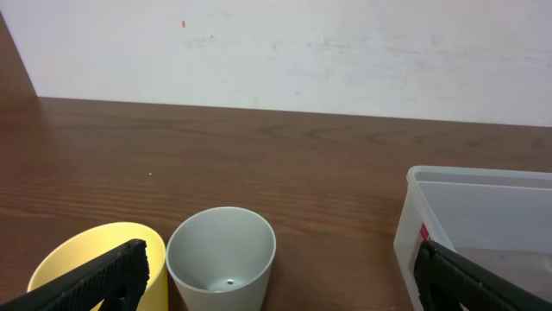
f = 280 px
Query: If a flashlight at the yellow cup at (100,238) were aimed straight at the white cup at (221,247), which way across the photo would its beam point, left or right?
Result: Right
Query: Where should a robot be, left or right of the container at (479,210), to pull it away from the side edge of the picture it's nearest?
Result: Left
Query: To slide the yellow cup at (100,238) until it touches the white cup at (221,247), which way, right or left, must the yellow cup at (100,238) be pushed as seen in the image?
Result: Right
Query: Would the NumPy slice img[:, img.shape[1] // 2:] include the part of the container at (479,210)?
Result: Yes
